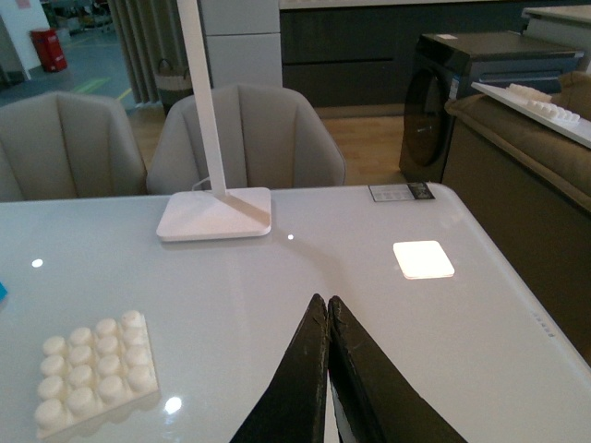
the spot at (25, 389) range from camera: 44.4 centimeters
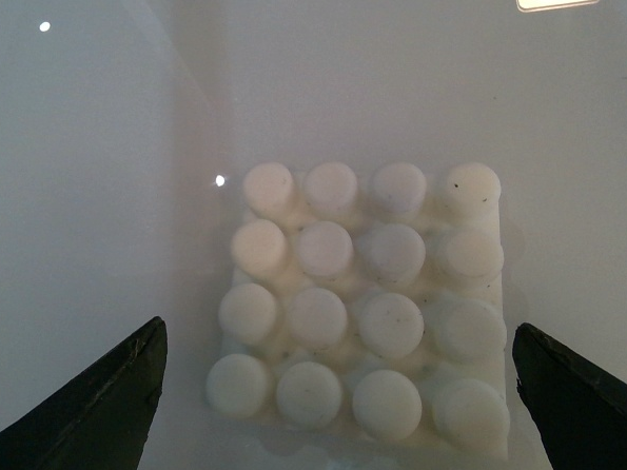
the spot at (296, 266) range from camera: 20.1 centimeters
